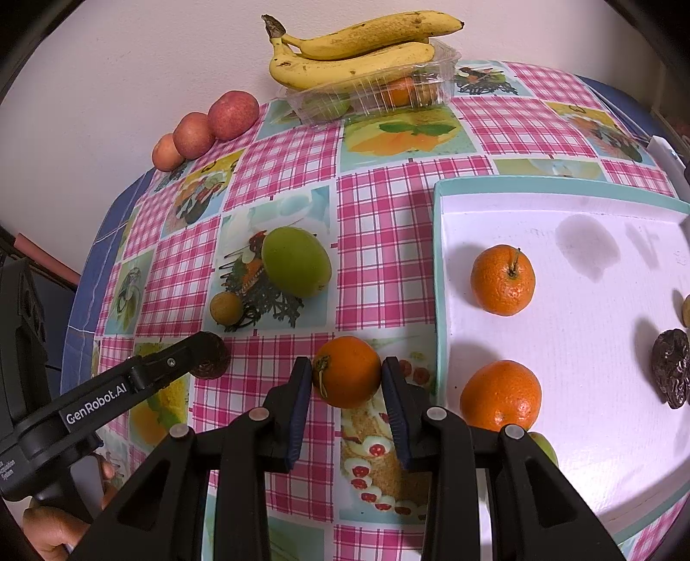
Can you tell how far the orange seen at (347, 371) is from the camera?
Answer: About 10.9cm
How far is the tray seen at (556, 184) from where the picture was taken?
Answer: About 11.8cm
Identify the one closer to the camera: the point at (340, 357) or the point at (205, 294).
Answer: The point at (340, 357)
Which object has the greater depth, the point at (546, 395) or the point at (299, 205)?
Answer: The point at (299, 205)
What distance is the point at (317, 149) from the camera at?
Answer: About 22.5cm
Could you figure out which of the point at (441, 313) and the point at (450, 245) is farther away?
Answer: The point at (450, 245)
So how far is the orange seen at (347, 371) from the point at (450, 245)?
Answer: About 10.0cm
